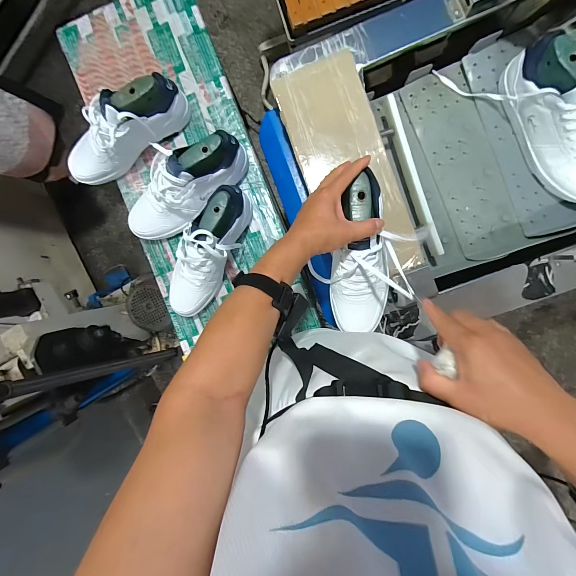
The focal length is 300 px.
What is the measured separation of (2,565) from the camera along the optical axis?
0.77 metres

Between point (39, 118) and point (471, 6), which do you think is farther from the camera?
point (39, 118)

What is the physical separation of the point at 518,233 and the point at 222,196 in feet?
1.93

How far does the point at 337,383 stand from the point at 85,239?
1454mm

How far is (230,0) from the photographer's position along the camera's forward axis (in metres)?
1.29

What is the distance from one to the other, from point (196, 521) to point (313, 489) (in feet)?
0.29

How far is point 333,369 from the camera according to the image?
39.0cm

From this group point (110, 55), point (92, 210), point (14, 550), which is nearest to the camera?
point (110, 55)

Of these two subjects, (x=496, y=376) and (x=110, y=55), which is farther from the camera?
(x=110, y=55)

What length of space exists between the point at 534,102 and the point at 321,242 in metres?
0.47

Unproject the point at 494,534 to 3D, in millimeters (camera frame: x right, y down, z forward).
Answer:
(155, 185, 227)

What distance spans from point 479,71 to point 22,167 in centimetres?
114.4

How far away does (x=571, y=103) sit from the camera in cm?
48.1

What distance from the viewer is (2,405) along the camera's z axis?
571 mm

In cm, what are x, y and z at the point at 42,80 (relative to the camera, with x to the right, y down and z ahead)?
(-103.7, -87.9, 128.2)

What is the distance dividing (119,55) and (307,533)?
2.957ft

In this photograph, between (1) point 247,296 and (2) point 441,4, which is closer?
(1) point 247,296

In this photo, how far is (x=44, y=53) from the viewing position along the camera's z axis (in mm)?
1281

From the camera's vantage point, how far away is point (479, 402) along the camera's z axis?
1.020 feet

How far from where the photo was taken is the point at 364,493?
0.764 feet

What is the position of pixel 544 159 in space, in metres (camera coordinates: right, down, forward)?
(0.472, -0.237, 0.557)

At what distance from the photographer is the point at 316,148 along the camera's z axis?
581mm

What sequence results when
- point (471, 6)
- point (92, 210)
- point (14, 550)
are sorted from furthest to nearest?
point (92, 210) → point (14, 550) → point (471, 6)
